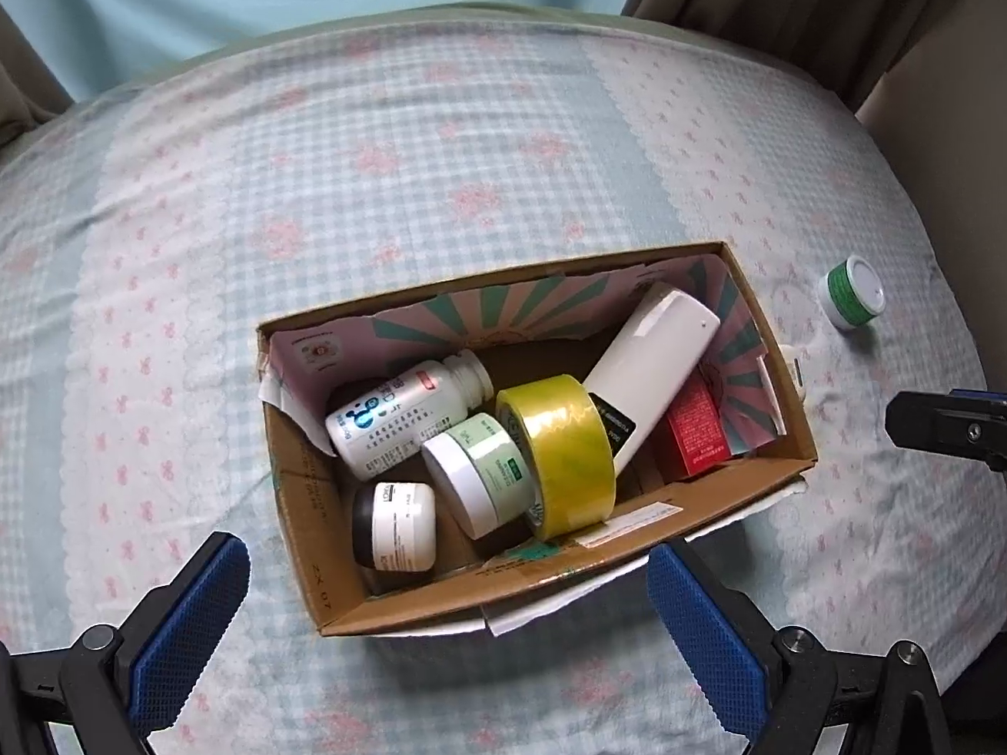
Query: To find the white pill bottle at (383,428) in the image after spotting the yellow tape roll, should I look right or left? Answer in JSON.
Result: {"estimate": "left"}
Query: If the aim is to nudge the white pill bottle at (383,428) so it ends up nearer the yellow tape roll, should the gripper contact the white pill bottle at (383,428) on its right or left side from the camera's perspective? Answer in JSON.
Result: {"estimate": "left"}
